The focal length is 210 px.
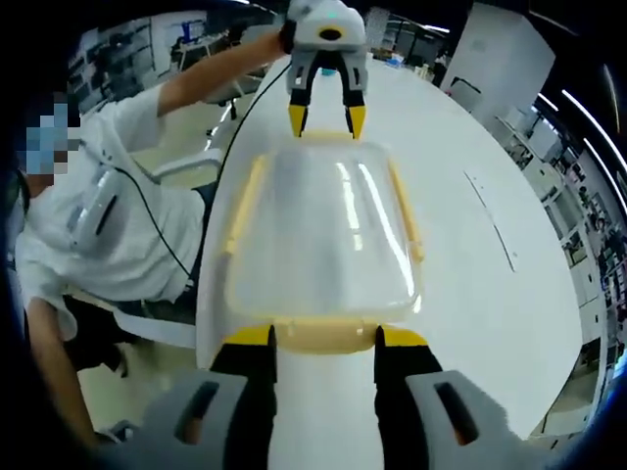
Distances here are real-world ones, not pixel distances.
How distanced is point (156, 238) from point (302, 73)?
1.446 ft

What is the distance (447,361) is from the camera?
206 mm

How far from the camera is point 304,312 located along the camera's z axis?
205mm

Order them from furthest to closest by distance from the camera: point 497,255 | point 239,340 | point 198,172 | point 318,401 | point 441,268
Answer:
point 198,172
point 497,255
point 441,268
point 318,401
point 239,340

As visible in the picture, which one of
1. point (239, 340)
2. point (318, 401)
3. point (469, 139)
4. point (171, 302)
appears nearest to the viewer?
point (239, 340)

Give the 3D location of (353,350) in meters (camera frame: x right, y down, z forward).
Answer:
(0.018, 0.069, 0.113)

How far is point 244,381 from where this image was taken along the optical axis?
0.173 ft

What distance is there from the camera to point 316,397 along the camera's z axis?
175mm

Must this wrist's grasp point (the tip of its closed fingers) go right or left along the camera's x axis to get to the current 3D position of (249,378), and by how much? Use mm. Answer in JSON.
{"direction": "left", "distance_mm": 38}

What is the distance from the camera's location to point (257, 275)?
215 mm

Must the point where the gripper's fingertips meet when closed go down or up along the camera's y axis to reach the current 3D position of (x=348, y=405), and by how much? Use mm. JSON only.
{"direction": "down", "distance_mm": 132}

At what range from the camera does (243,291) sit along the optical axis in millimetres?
211

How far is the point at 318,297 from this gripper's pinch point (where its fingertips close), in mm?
86

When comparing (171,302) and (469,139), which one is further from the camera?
(469,139)

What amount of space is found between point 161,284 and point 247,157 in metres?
0.361

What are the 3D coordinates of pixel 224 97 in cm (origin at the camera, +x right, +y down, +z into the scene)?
(-65.5, -92.4, 100.4)

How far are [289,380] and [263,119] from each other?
500 mm

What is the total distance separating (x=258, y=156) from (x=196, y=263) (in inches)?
12.38

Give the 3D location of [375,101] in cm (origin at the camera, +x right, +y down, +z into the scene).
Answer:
(17.4, -46.6, 57.7)

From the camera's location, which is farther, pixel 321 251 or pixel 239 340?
pixel 321 251

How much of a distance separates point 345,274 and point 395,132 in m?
0.432

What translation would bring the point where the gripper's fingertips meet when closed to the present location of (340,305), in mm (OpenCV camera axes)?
(6, 16, 84)

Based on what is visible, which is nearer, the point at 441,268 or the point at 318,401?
the point at 318,401

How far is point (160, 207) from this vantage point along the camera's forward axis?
38.9 cm

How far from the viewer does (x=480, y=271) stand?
0.288 m

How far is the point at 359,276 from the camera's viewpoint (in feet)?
0.735

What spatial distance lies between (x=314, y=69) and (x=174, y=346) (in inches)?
21.04
